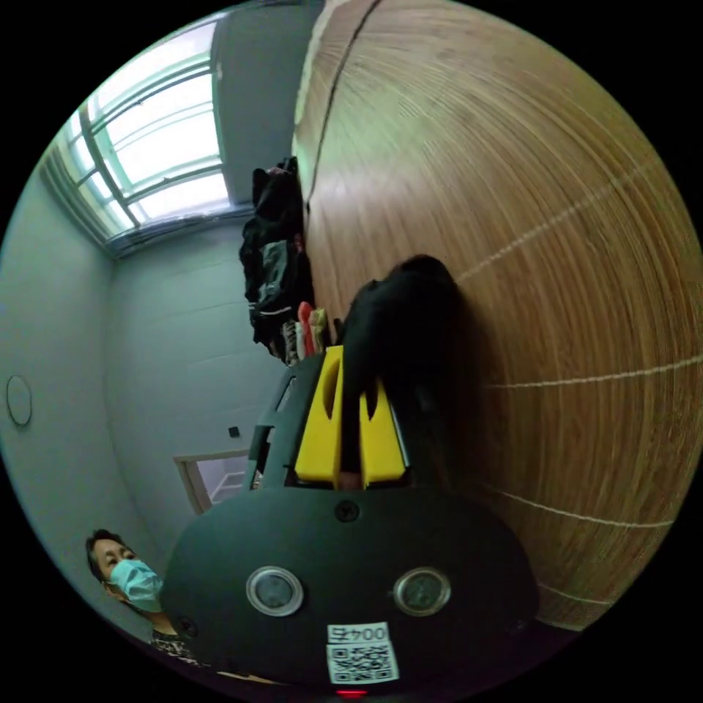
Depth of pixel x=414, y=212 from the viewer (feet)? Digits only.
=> 0.5
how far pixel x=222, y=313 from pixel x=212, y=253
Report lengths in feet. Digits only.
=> 2.7
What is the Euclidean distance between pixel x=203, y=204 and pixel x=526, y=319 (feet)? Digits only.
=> 10.3
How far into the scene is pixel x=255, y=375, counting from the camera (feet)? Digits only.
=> 6.6
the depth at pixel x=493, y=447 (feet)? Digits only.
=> 0.3
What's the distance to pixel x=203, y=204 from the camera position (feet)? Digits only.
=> 5.6
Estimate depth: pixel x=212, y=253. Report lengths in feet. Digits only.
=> 6.4
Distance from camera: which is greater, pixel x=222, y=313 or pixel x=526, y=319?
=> pixel x=222, y=313
